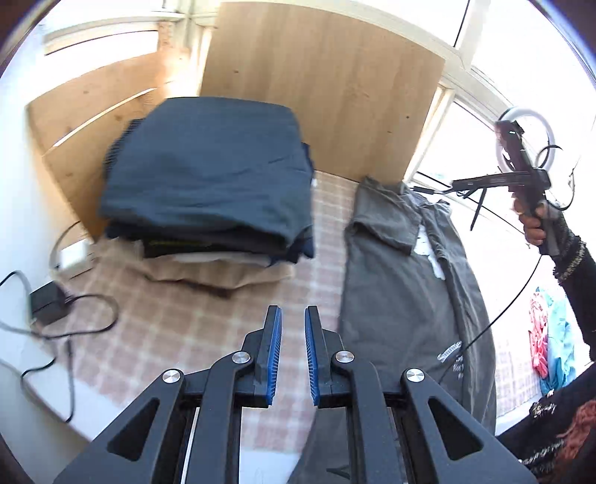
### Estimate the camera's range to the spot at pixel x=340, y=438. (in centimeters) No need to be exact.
About 19 centimeters.

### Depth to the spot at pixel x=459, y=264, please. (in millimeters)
I'd say 402 millimeters.

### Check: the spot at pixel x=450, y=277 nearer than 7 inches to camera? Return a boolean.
False

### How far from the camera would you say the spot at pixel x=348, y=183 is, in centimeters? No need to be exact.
Somewhere near 50 centimeters.

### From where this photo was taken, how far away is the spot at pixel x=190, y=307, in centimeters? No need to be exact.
I'd estimate 25 centimeters.

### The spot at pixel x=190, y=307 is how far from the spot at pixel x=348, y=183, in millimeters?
Somewhere around 420 millimeters.

